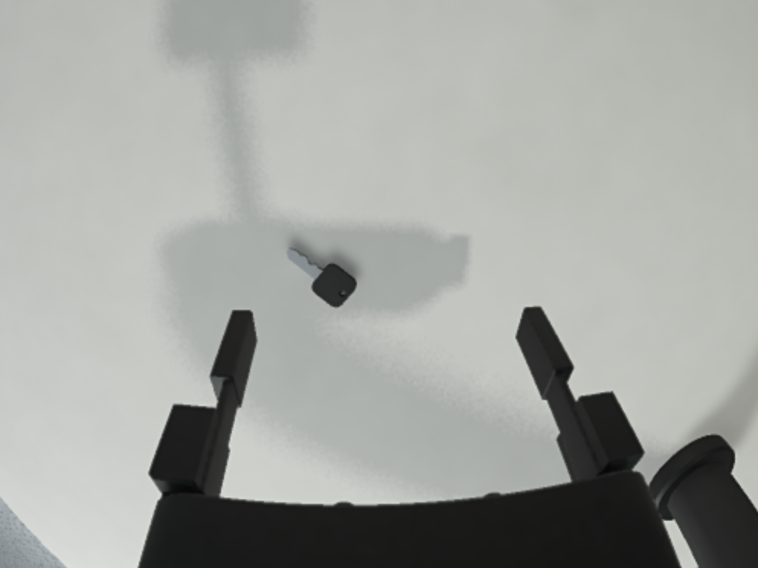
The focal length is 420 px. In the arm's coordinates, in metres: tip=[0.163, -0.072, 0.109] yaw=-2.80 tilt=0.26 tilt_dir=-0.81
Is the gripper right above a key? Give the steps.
Key: at (325, 280)
Spot straight below the gripper: (393, 265)
Gap right in the image ≈ -0.037 m
Gap up in the image ≈ -0.008 m
Image right, in the arm's axes = (cos(yaw), sin(yaw)) = (cos(-2.80), sin(-2.80)) = (-0.942, -0.335)
Image up, in the arm's axes = (-sin(yaw), cos(yaw)) = (0.335, -0.942)
Move = gap right · image right + gap up · image up = -0.037 · (-0.942, -0.335) + (-0.008) · (0.335, -0.942) = (0.032, 0.020) m
New position = tip + move = (0.163, -0.072) + (0.032, 0.020) = (0.195, -0.052) m
Length of the move = √(0.032² + 0.020²) = 0.038 m
Lined up (within 0.02 m)? 0.038 ≥ 0.02, so no
